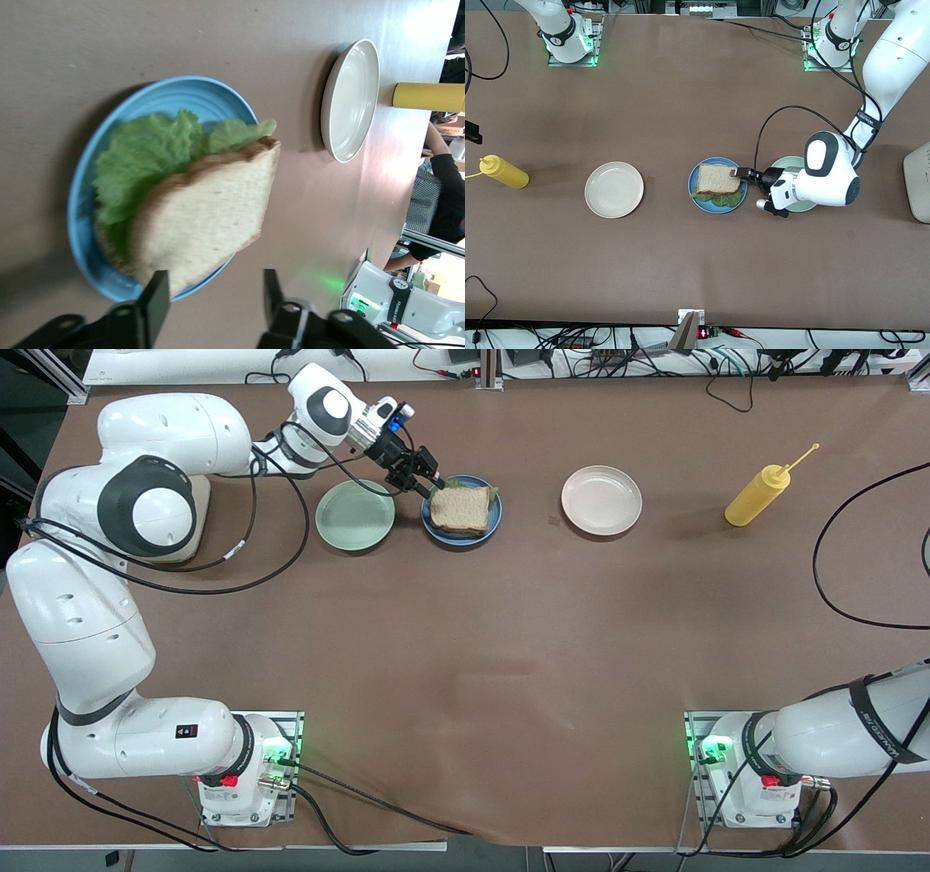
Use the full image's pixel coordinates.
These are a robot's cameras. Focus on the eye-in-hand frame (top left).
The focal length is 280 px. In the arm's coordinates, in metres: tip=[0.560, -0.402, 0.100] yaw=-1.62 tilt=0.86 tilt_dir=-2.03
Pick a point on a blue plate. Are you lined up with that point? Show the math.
Blue plate: at (83, 218)
Going straight down, the gripper lands at: (166, 249)
Error right in the picture ≈ -0.033 m
Error up in the picture ≈ 0.021 m
Picture right, in the arm's axes = (cos(yaw), sin(yaw)) = (cos(-1.62), sin(-1.62)) = (-0.049, -0.999)
Picture up, in the arm's axes = (-sin(yaw), cos(yaw)) = (0.999, -0.049)
Move = error right * picture right + error up * picture up = -0.033 * (-0.049, -0.999) + 0.021 * (0.999, -0.049) = (0.023, 0.032) m
Target = tip + move = (0.560, -0.402) + (0.023, 0.032) = (0.583, -0.370) m
Distance to move = sqrt(0.023^2 + 0.032^2) = 0.039 m
Lined up (within 0.02 m)? 0.039 >= 0.02, so no
